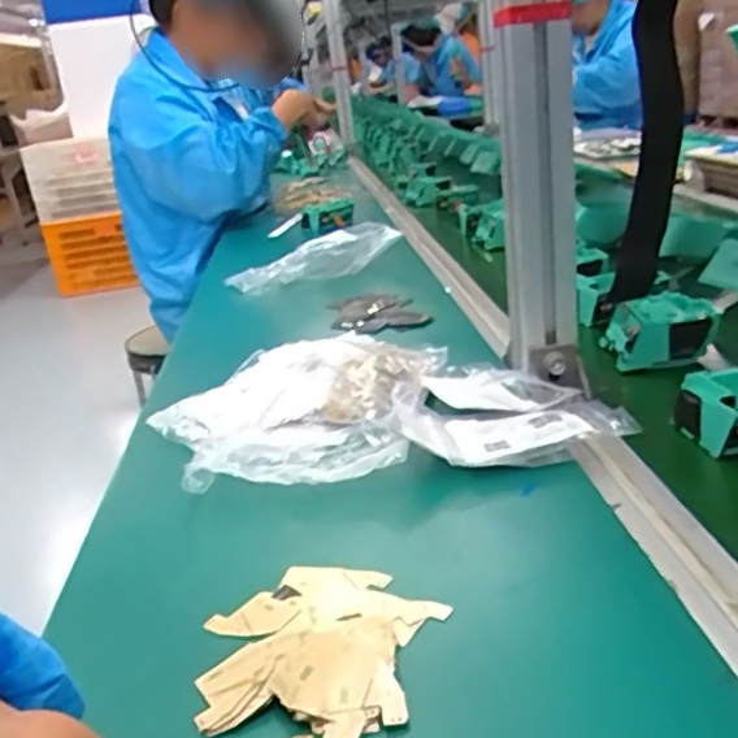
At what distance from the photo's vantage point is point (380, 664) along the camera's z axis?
32.3cm

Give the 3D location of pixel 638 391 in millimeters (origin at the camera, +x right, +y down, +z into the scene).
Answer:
(206, 17, 604)

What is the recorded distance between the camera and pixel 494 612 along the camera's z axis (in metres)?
0.363

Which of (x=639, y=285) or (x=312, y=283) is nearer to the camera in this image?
(x=639, y=285)

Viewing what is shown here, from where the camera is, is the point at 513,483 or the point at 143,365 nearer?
the point at 513,483

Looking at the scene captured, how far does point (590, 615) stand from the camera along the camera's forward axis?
0.348 metres

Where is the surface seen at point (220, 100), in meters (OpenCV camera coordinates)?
(-0.276, -0.499, 1.468)

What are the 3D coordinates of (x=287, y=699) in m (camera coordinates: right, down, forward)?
(-0.032, 0.132, 0.316)

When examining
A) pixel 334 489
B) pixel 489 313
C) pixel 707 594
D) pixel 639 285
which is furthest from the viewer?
pixel 489 313

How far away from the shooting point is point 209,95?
1.477 metres

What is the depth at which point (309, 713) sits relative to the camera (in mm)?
310

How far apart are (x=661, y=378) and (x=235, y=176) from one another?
39.08 inches

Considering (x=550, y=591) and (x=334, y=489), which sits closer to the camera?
(x=550, y=591)

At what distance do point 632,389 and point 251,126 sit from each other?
1.028m

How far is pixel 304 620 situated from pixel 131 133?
49.69 inches

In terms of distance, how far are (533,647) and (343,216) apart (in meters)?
1.032

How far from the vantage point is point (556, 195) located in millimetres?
540

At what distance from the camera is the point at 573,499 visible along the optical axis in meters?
0.440

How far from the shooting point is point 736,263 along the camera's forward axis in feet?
2.335

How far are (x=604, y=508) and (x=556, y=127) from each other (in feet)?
0.834

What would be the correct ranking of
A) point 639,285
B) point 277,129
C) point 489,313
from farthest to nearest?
point 277,129
point 489,313
point 639,285

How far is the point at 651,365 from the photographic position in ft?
1.975

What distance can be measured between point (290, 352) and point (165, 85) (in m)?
0.980
